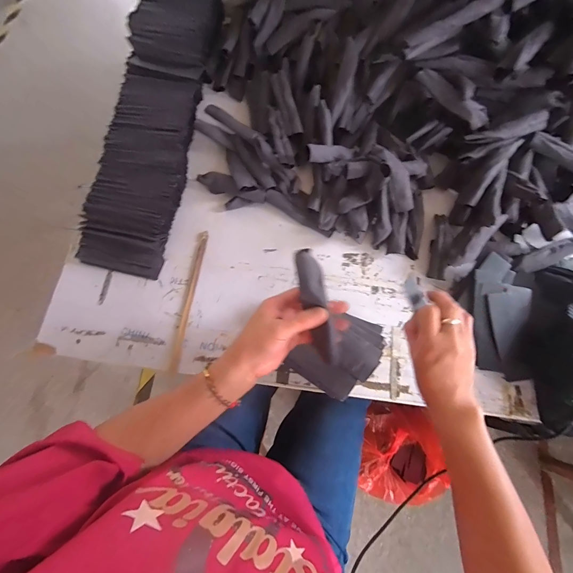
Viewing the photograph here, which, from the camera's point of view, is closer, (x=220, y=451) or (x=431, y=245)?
(x=220, y=451)

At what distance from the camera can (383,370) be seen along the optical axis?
54.1 cm

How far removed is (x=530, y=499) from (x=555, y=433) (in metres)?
1.025

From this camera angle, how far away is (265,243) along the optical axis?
60.4cm

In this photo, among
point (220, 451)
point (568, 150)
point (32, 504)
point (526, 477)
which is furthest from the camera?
point (526, 477)

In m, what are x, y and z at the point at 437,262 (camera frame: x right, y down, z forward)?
(0.278, -0.045, 0.569)

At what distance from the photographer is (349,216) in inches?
23.35

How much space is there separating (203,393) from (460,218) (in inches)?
21.92

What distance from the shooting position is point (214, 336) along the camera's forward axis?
0.552 meters

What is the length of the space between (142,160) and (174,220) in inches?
5.07

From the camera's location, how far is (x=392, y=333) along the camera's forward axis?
1.814ft

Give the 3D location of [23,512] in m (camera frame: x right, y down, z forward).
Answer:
(-0.191, 0.163, 0.224)

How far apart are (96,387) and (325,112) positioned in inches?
52.07

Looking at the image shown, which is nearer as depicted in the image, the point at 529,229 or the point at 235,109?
the point at 529,229

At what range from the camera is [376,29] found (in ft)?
1.918

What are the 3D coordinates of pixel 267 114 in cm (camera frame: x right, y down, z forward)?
(-4.0, -35.0, 62.8)

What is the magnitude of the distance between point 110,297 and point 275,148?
416 millimetres

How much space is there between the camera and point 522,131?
1.896 ft

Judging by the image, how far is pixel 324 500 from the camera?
0.515m

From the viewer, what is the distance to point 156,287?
1.891ft

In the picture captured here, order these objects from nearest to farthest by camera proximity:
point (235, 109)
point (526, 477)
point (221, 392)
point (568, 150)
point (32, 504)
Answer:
point (32, 504) → point (221, 392) → point (568, 150) → point (235, 109) → point (526, 477)

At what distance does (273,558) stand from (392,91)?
0.753 m

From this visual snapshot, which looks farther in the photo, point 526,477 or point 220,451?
point 526,477
